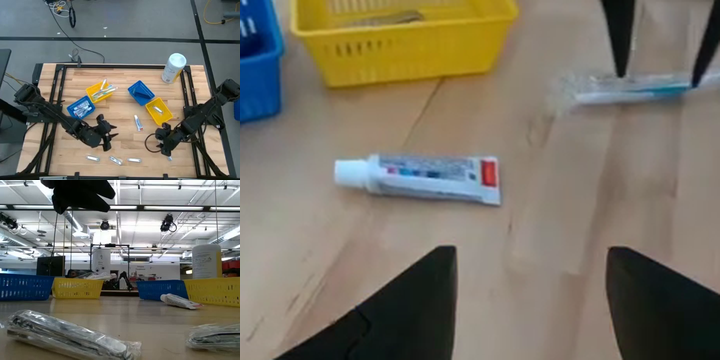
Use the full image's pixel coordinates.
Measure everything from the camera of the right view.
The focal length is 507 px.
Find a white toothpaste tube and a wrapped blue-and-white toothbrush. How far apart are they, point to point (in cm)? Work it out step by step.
White toothpaste tube: at (418, 177), depth ≈ 30.3 cm
Wrapped blue-and-white toothbrush: at (664, 87), depth ≈ 38.5 cm
Difference across the image ≈ 19.0 cm
Depth difference = 38.5 − 30.3 = 8.2 cm
Straight-line distance = √(difference across the image² + depth difference²) = √(19.0² + 8.2²) = 20.7 cm
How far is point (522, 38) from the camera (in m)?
0.43
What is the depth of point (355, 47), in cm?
34.0
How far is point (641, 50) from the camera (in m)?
0.43
